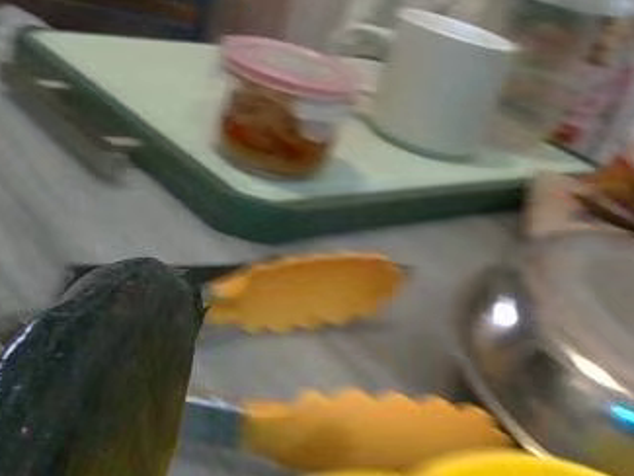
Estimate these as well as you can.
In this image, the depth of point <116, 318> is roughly 0.08 m.
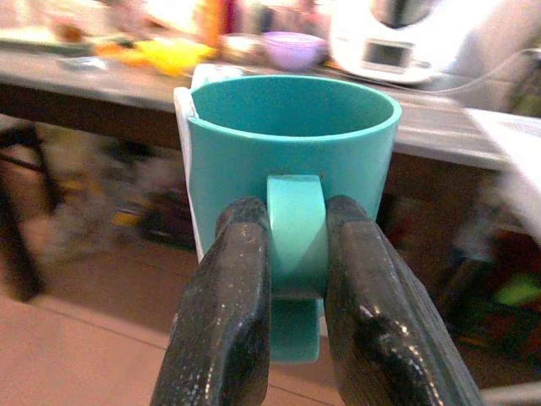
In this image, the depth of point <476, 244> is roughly 0.81 m.
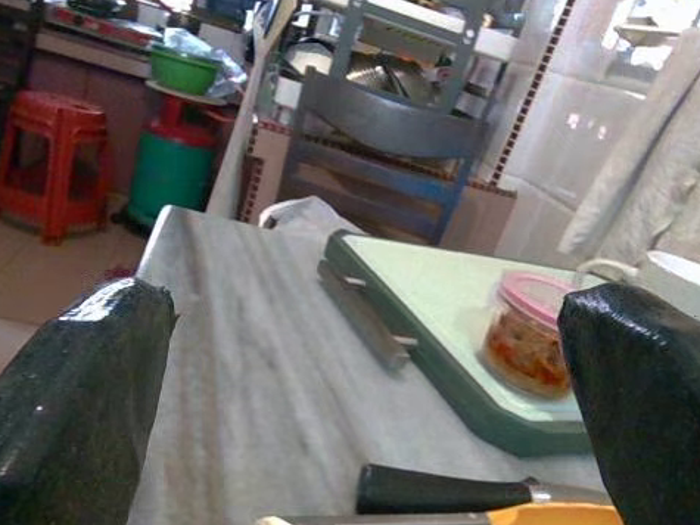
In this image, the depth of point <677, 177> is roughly 0.84 m.
